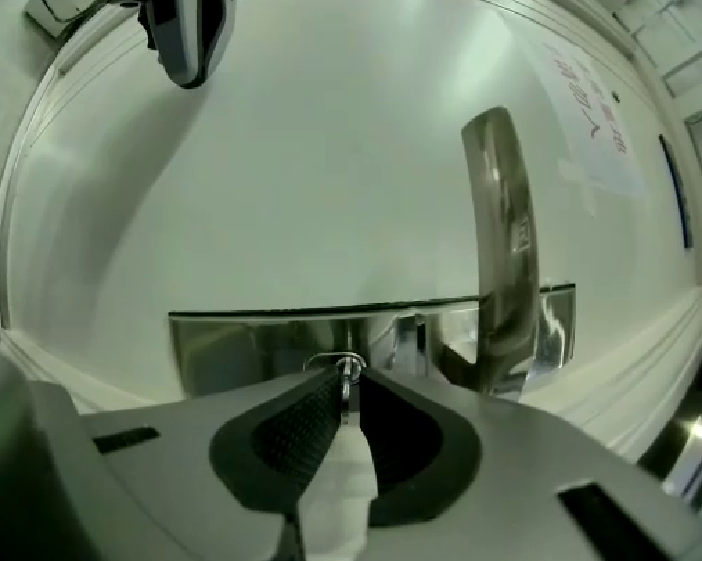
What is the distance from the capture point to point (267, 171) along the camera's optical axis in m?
0.133

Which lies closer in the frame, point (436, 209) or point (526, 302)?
point (526, 302)

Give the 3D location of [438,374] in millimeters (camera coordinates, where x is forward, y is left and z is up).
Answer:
(129, -59, -64)

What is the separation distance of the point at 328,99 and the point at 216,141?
0.097m

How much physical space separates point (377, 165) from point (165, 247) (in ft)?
0.576

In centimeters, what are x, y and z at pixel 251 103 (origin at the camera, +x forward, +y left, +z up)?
(13.2, 8.4, 14.8)

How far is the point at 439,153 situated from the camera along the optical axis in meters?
0.132

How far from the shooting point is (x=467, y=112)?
13.0 centimetres

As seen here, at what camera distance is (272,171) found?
0.133 metres

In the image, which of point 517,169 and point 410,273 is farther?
point 410,273

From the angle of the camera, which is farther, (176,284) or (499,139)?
(176,284)

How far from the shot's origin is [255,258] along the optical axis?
13.3cm

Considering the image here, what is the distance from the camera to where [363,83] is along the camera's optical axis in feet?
0.429

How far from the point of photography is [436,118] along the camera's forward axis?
131mm

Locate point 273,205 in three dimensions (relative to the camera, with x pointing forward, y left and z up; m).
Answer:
(0.133, 0.053, 0.051)

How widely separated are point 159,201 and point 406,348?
0.744 feet

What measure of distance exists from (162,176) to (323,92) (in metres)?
0.156

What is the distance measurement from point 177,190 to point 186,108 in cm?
9.1

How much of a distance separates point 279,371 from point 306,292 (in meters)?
0.054

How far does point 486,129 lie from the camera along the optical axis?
64mm

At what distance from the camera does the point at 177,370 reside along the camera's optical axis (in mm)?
131
